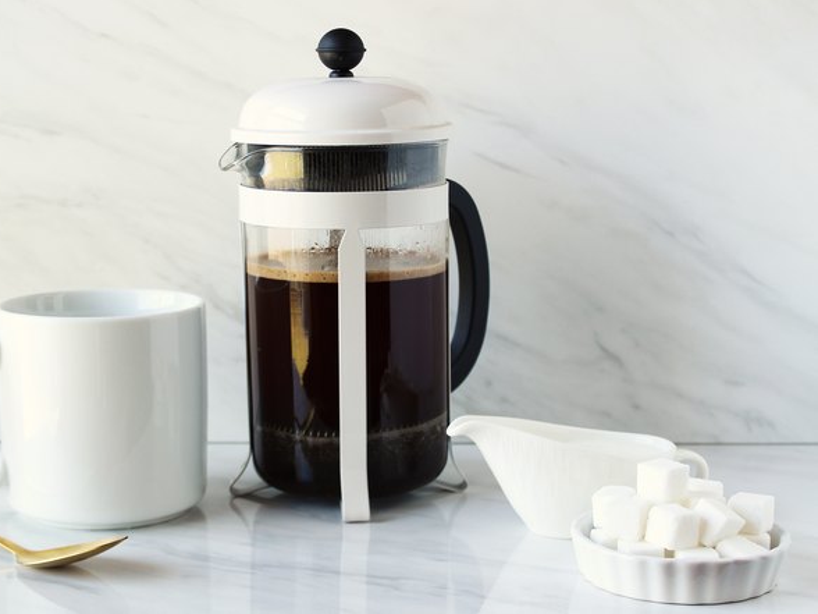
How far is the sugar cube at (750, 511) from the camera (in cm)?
91.0
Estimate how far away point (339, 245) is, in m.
1.000
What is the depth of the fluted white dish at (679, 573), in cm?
89.7
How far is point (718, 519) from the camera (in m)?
0.898
